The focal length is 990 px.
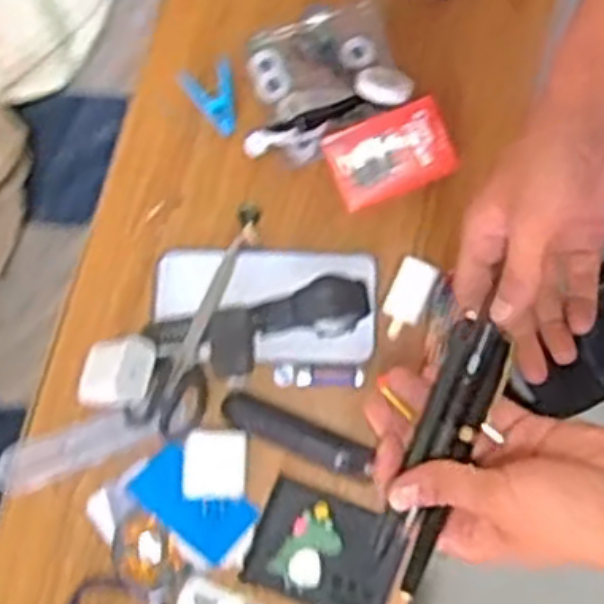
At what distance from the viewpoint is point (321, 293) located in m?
0.745

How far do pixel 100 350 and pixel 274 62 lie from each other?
0.251m

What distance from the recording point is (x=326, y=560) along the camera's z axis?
0.726 m

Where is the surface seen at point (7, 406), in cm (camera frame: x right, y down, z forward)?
(-26.3, 9.1, 95.3)

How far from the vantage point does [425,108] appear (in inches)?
28.62

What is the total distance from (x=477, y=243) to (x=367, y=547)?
1.011 ft

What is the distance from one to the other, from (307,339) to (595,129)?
1.089 feet

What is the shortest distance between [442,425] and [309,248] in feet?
0.931

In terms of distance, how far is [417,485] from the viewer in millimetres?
472

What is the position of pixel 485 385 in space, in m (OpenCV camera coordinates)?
(0.094, 0.042, 0.503)

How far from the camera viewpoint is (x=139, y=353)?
0.730 metres

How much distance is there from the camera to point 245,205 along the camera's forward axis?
2.519 ft

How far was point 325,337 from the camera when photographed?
29.16 inches

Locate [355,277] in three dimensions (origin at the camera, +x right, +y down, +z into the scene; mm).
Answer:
(41, -19, 748)

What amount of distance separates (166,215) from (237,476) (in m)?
0.204

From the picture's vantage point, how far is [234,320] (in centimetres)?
74.6

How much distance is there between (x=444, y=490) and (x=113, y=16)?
0.669 m

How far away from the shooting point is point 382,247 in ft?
2.411
